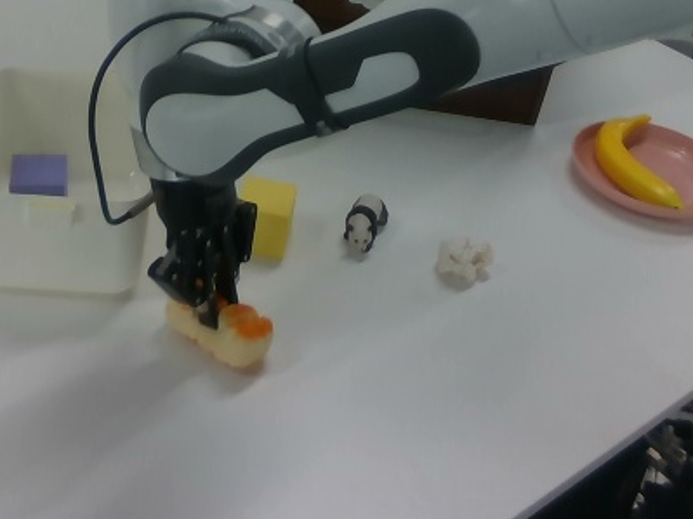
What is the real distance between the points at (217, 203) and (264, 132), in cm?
21.0
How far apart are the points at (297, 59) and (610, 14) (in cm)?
19.3
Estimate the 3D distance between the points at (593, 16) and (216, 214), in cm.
39.6
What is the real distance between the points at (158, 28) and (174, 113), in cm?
11.4
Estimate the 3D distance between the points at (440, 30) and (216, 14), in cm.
22.0
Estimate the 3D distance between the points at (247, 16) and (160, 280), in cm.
26.8
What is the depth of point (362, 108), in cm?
68.9
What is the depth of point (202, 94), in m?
0.73
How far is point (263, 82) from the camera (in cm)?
70.5
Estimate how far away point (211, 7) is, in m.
0.82
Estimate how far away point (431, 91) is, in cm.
66.8
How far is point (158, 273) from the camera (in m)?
0.93
